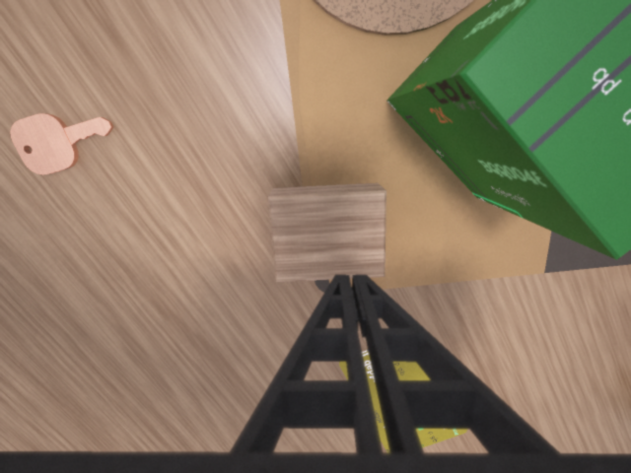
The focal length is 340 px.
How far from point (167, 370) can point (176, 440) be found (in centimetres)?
5.6

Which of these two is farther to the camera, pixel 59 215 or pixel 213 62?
pixel 59 215

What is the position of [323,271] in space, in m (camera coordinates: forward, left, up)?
(0.157, -0.004, -0.016)

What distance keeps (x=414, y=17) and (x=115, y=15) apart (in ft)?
0.417

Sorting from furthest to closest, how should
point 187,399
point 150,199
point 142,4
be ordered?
point 187,399 → point 150,199 → point 142,4

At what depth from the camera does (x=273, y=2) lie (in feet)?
0.467

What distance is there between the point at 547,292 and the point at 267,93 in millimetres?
181

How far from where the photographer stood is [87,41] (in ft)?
0.482

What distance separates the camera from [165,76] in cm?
15.1

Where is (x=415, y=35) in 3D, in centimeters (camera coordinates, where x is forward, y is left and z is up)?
(14.6, -4.4, 8.7)

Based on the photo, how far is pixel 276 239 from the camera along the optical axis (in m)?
0.152

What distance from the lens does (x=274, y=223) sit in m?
0.149

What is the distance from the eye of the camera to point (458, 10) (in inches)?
5.50

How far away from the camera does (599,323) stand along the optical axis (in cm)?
19.2

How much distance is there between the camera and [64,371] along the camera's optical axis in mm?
202

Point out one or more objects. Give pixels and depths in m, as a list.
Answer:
- key (52, 141): 0.157 m
- block (328, 231): 0.150 m
- box (535, 113): 0.078 m

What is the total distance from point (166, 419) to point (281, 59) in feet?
0.722

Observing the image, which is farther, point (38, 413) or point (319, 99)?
point (38, 413)
